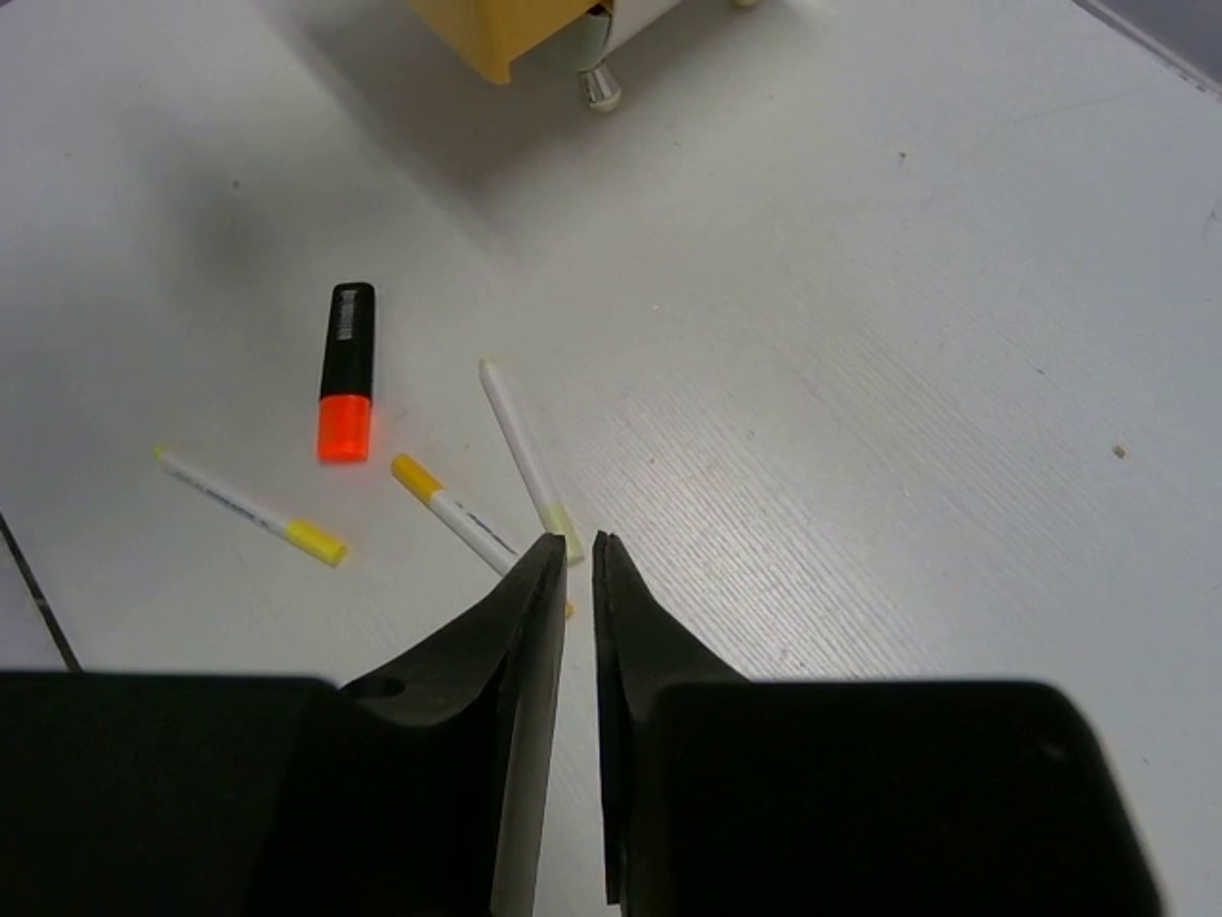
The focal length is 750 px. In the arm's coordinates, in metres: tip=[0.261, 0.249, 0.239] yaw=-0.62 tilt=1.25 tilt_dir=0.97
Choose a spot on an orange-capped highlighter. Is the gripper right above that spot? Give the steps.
Orange-capped highlighter: pixel (346, 392)
Going straight down, the gripper lands at: (625, 670)
Offset right in the picture ≈ -0.147 m
Offset up in the picture ≈ 0.141 m
Picture right, in the arm's axes = (cos(yaw), sin(yaw)) = (cos(-0.62), sin(-0.62)) = (0.814, -0.581)
Picture up, in the arm's axes = (-sin(yaw), cos(yaw)) = (0.581, 0.814)
Move = offset right × picture right + offset up × picture up = -0.147 × (0.814, -0.581) + 0.141 × (0.581, 0.814) = (-0.038, 0.200) m
Target = tip + move = (0.261, 0.249) + (-0.038, 0.200) = (0.223, 0.449) m
Distance to move = √((-0.038)² + 0.200²) = 0.204 m
Lined up (within 0.02 m)? 0.204 ≥ 0.02, so no
